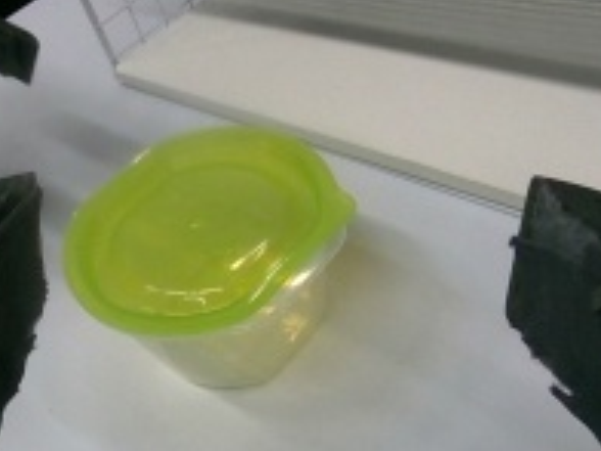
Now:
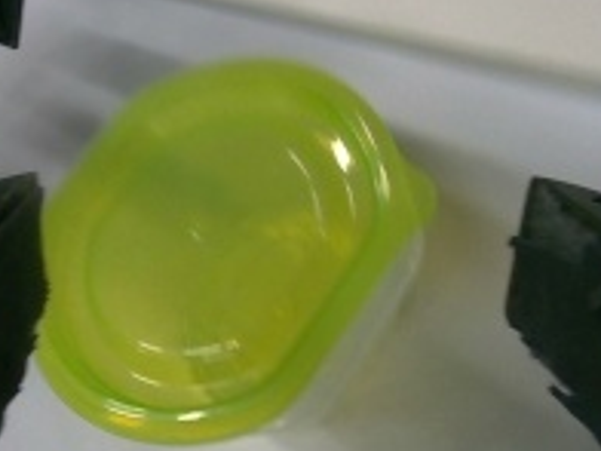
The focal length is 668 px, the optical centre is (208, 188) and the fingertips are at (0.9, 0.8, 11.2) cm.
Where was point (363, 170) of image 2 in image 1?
[313, 196]
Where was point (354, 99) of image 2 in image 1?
[317, 157]
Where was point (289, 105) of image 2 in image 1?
[270, 158]
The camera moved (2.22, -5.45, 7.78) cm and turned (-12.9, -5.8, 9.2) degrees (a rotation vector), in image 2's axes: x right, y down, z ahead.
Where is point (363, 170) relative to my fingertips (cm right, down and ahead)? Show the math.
In image 1: (313, 196)
Lens distortion: small
Without the rotation = (313, 196) rotated by (12.9, 5.8, -9.2) degrees = (375, 19)
Disparity in y = 19 − 170 = -151 px
Pixels from centre = 19 − 188 = -169 px
Depth = (focal length × move down − pixels from centre × move ahead) ÷ disparity = (668 × (-5.45) − (-169) × 7.78) ÷ (-151) = (-3640.6 − (-1314.82)) ÷ (-151) = -2325.78 ÷ (-151) = 15.4 cm
Right of the camera = (x − centre x) × depth ÷ focal length = (363 − 208) × 15.4 ÷ 668 = 3.6 cm
Down from the camera = (y − centre y) × depth ÷ focal length = (170 − 188) × 15.4 ÷ 668 = -0.4 cm
From the fingertips = (right, down, depth) − fingertips = (3.6, -0.4, 15.4) − (0.9, 0.8, 11.2) = (2.7, -1.2, 4.2) cm
Between the fingers? no
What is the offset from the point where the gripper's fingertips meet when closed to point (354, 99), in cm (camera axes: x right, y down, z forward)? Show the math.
In image 1: (317, 157)
Lens distortion: small
Without the rotation = (317, 157) rotated by (12.9, 5.8, -9.2) degrees = (374, -24)
Disparity in y = -24 − 99 = -123 px
Pixels from centre = -24 − 188 = -212 px
Depth = (focal length × move down − pixels from centre × move ahead) ÷ disparity = (668 × (-5.45) − (-212) × 7.78) ÷ (-123) = (-3640.6 − (-1649.36)) ÷ (-123) = -1991.24 ÷ (-123) = 16.2 cm
Right of the camera = (x − centre x) × depth ÷ focal length = (354 − 208) × 16.2 ÷ 668 = 3.5 cm
Down from the camera = (y − centre y) × depth ÷ focal length = (99 − 188) × 16.2 ÷ 668 = -2.2 cm
From the fingertips = (right, down, depth) − fingertips = (3.5, -2.2, 16.2) − (0.9, 0.8, 11.2) = (2.6, -3.0, 5.0) cm
Between the fingers? no
